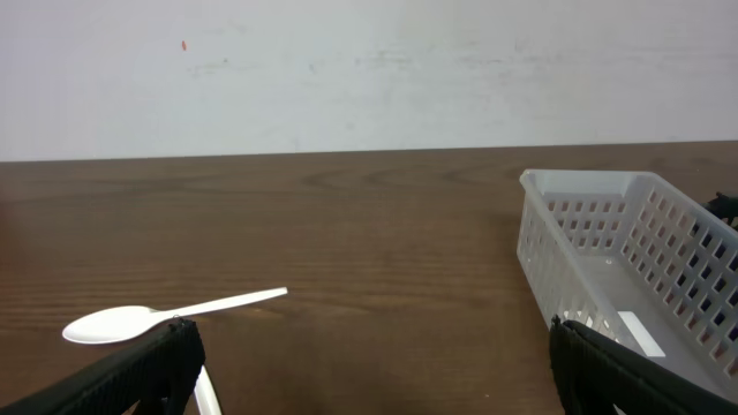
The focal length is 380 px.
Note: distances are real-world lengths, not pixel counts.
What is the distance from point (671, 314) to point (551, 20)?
1.414 feet

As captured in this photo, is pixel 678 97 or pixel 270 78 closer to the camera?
pixel 270 78

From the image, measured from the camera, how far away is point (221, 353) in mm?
284

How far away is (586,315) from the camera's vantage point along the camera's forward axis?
230 mm

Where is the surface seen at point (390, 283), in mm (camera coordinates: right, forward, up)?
(16, 351, -71)

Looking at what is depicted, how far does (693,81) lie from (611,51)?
0.168 m

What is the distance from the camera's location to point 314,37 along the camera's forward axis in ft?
1.719

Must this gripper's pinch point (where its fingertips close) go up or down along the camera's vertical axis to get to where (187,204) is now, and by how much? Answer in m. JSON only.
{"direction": "up", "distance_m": 0.037}

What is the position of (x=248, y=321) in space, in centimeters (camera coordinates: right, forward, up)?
(-10.3, 31.0, -9.4)

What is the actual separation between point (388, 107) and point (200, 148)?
30.6 centimetres

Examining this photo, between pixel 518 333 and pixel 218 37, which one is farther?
pixel 218 37

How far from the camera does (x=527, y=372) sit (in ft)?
0.890

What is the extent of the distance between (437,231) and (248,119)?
1.138ft

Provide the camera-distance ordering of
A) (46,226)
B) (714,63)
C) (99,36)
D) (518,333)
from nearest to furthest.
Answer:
(518,333) → (46,226) → (99,36) → (714,63)

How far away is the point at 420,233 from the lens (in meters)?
0.418

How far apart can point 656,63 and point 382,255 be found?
1.838 feet

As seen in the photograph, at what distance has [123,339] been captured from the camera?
290 millimetres

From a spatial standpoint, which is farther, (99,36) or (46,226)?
(99,36)

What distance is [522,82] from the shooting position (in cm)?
58.5

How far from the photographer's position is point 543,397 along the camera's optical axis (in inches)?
10.04

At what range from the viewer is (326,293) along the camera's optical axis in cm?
33.8

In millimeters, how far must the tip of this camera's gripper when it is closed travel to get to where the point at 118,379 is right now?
53

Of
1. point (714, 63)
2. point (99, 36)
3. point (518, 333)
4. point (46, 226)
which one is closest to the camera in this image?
point (518, 333)

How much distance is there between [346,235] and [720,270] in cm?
31.4

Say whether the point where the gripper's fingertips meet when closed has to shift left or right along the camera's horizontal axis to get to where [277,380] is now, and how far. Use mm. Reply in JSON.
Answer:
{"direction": "left", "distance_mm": 67}

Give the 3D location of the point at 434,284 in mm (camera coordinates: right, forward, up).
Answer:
(57, 349, -71)

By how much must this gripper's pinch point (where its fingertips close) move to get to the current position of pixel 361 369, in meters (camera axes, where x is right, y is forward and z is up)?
(-0.007, 0.178, -0.085)
